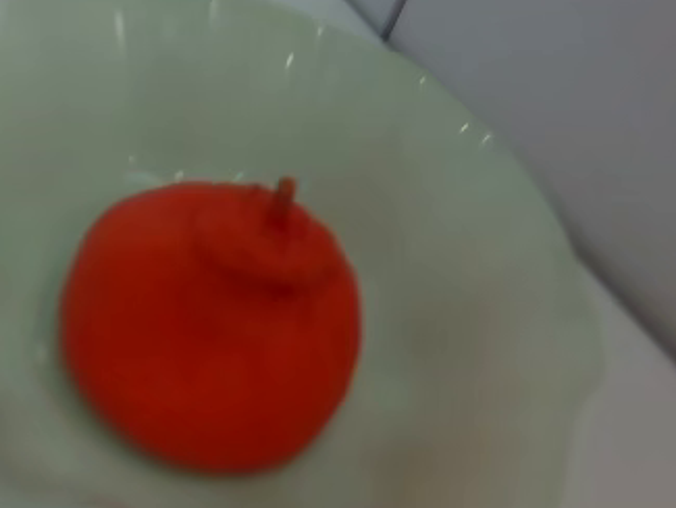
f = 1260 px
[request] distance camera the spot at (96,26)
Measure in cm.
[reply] 40.7
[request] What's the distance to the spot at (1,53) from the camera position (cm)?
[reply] 38.4
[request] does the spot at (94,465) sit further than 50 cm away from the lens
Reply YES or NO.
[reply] NO
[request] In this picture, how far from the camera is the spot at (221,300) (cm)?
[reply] 33.9
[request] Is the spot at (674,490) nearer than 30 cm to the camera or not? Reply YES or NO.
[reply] NO
